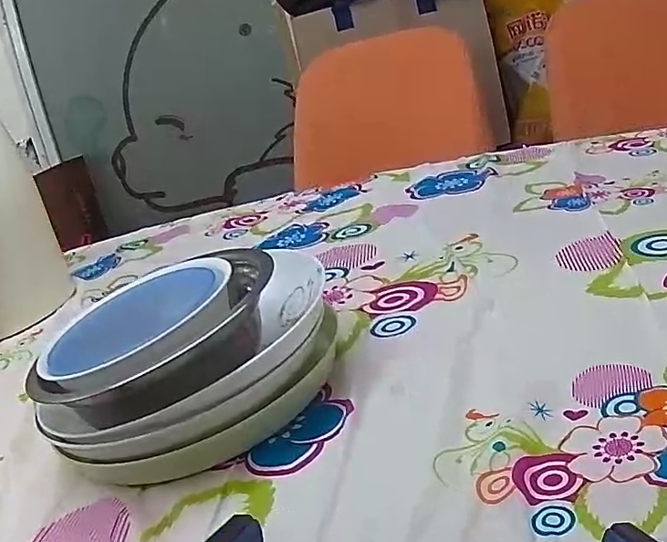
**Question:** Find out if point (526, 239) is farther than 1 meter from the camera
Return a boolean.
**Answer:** False

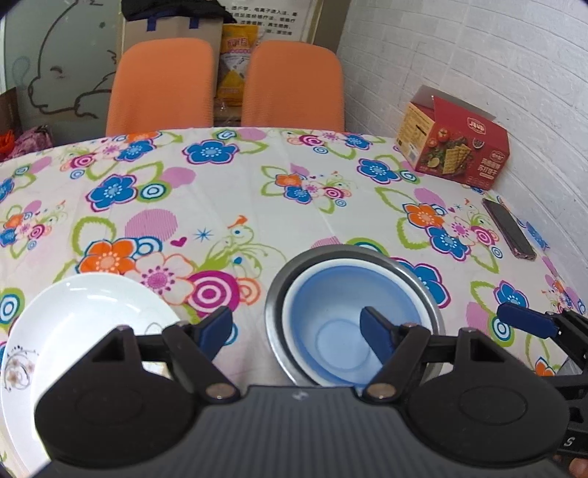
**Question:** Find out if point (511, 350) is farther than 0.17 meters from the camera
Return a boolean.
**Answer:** True

